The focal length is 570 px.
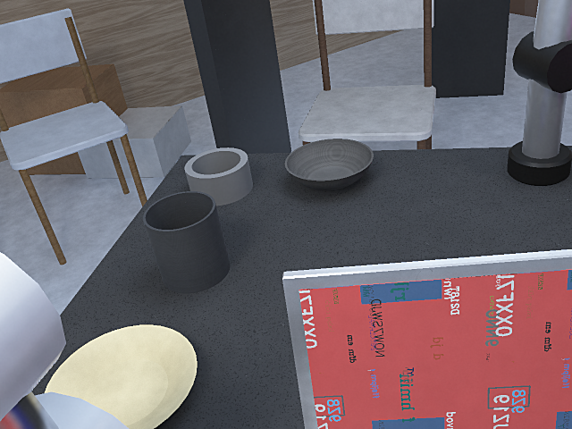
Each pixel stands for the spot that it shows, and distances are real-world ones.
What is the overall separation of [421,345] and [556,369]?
0.085 m

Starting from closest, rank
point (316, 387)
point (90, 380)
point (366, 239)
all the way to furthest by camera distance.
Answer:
point (316, 387) → point (90, 380) → point (366, 239)

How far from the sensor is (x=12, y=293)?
11.15 inches

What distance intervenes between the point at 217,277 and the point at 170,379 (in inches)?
6.13

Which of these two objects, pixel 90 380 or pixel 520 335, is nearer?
pixel 520 335

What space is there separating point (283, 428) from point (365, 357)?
19.3 centimetres

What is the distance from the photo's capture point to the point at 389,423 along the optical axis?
14.92 inches

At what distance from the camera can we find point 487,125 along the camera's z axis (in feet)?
9.145

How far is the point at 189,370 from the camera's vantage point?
562mm

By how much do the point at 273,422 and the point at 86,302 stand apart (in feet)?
1.017

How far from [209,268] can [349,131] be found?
1.272 m

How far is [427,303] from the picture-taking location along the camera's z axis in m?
0.339

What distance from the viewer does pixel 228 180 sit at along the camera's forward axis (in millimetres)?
840

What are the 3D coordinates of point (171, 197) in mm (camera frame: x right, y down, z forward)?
(-143, -22, 712)

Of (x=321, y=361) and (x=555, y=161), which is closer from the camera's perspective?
(x=321, y=361)

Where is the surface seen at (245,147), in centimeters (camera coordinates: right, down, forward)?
(-15.3, -25.4, 214.5)

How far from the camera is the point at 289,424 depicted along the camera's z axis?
516 mm

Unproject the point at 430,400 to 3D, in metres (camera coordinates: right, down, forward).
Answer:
(0.093, 0.120, 0.369)

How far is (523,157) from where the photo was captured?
78.5 cm

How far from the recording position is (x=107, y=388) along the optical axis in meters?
0.577

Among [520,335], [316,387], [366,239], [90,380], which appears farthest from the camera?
[366,239]

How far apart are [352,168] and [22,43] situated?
1.861m

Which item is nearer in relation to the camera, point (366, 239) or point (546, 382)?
point (546, 382)
